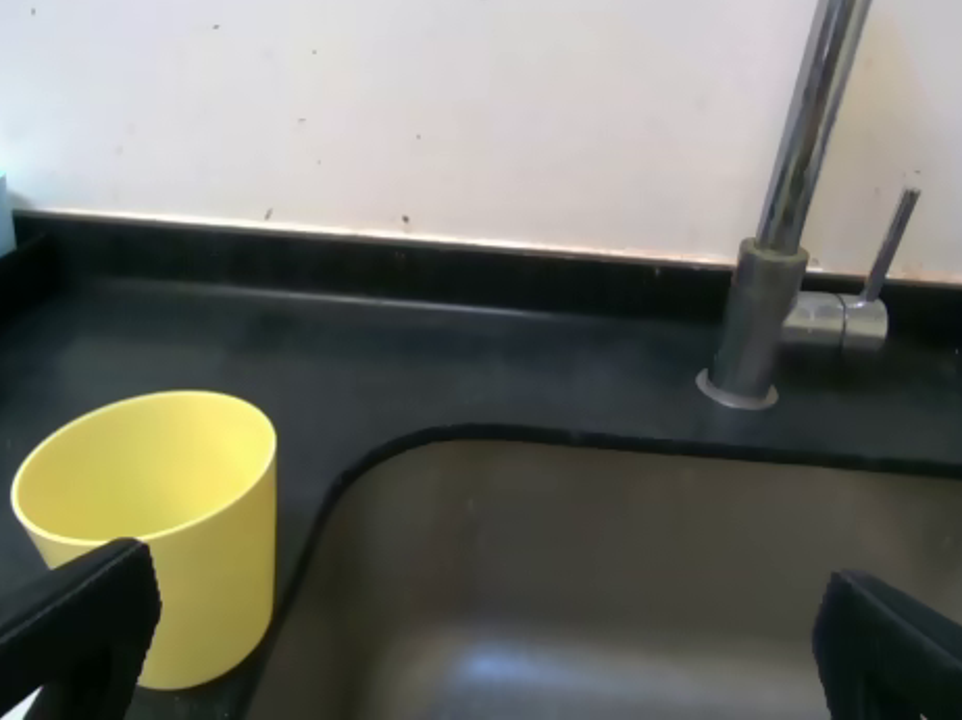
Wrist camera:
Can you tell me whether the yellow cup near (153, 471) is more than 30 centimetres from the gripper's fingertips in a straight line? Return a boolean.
False

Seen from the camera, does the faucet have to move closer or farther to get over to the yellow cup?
closer

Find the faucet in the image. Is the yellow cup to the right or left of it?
left

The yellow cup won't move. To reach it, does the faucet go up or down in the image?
down

